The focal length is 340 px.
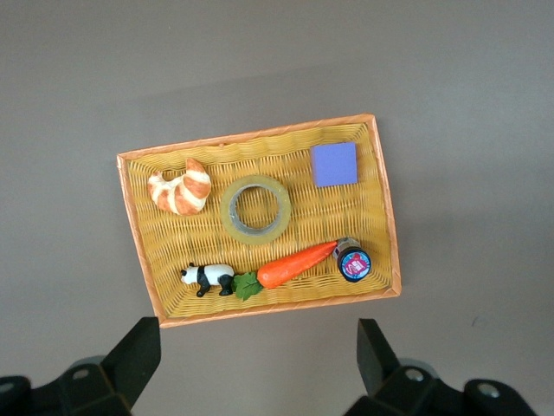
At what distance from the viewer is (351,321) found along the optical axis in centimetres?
59.6

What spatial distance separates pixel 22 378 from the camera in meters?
0.100

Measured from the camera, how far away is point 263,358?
60.9 cm

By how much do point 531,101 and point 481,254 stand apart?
26.1 centimetres

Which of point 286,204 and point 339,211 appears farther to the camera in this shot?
point 339,211

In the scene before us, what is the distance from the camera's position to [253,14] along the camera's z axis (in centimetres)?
53.1

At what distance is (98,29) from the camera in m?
0.539

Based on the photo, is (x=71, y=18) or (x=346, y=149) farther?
(x=71, y=18)

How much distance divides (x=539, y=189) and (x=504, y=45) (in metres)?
0.242

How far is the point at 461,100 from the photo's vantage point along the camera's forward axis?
0.542 m

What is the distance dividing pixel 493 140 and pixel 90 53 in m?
0.678

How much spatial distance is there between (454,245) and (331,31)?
1.349 feet

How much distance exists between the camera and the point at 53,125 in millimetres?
560

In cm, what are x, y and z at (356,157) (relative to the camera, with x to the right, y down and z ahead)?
(11.2, -8.0, 49.3)

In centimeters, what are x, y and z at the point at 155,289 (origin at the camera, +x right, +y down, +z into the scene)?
(-19.9, 12.5, 53.5)

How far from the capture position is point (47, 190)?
57.5 cm
